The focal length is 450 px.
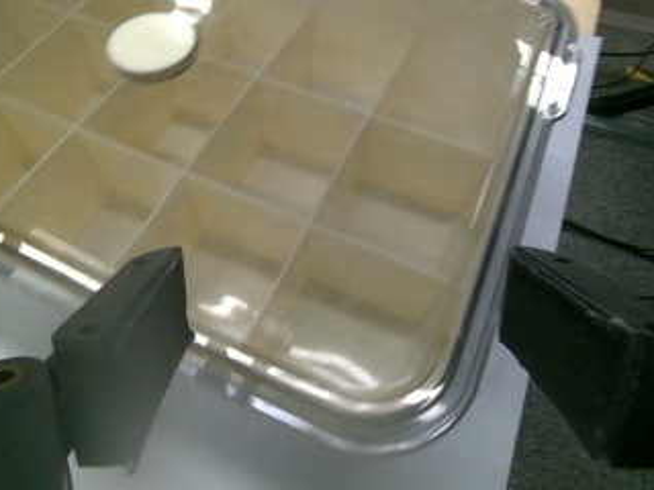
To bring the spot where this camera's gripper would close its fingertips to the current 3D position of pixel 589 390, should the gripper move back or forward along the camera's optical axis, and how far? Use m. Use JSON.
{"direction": "back", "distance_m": 0.039}

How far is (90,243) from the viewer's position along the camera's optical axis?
0.697 ft

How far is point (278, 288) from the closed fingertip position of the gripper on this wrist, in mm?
51

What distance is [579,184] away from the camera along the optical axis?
3.438ft

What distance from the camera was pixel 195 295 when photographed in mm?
203

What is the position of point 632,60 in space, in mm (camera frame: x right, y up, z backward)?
(842, 511, -1261)

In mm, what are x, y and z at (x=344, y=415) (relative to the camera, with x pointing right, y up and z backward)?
(4, -41, -108)

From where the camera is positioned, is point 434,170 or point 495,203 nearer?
point 495,203

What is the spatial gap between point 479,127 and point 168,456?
0.724ft

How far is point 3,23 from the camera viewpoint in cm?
24.9

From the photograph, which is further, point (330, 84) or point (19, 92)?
point (330, 84)

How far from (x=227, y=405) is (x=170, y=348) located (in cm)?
10.9

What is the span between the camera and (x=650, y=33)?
51.71 inches

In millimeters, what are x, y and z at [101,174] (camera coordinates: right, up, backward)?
(-109, 34, -209)

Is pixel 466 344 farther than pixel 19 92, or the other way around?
pixel 19 92

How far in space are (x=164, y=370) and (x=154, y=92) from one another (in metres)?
0.188

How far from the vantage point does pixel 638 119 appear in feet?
3.748

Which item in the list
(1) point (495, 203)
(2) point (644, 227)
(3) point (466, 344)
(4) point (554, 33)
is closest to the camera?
(3) point (466, 344)

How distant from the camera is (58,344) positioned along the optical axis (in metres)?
0.062

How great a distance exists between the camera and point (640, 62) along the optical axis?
125.8cm

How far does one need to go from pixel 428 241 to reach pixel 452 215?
0.020m

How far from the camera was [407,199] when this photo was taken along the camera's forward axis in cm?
23.1

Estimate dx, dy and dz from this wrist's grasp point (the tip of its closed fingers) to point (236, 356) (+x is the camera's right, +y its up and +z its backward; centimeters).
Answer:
(-2.7, -2.3, -0.2)

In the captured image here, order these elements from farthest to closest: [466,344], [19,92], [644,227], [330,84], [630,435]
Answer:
[644,227] > [330,84] > [19,92] > [466,344] > [630,435]

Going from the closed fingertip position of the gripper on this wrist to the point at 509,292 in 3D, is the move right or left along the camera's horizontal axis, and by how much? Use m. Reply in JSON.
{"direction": "right", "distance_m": 0.035}

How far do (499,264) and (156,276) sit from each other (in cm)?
9.5
